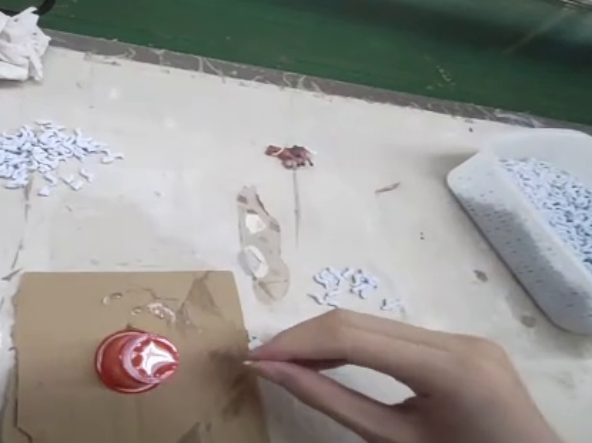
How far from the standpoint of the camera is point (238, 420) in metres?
0.234

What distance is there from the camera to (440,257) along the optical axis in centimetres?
39.2

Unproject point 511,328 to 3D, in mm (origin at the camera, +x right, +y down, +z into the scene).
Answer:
(138, 98, 389)

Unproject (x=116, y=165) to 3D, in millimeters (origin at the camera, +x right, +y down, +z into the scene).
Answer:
(-115, -48, 269)

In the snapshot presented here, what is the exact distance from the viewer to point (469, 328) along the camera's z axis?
0.368m

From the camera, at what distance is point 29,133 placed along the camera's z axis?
24.0 centimetres

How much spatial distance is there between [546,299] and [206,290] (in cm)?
26.8

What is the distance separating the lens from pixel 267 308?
0.923 ft

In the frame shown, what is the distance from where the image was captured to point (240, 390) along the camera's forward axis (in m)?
0.243

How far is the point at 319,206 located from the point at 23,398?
0.822 ft

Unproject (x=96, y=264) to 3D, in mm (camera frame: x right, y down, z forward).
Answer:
(-110, 33, 231)

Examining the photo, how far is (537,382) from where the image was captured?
37.5 cm

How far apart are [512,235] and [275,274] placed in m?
0.203

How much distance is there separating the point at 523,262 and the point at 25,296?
36.2cm

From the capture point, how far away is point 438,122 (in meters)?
0.495

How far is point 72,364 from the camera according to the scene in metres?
0.198
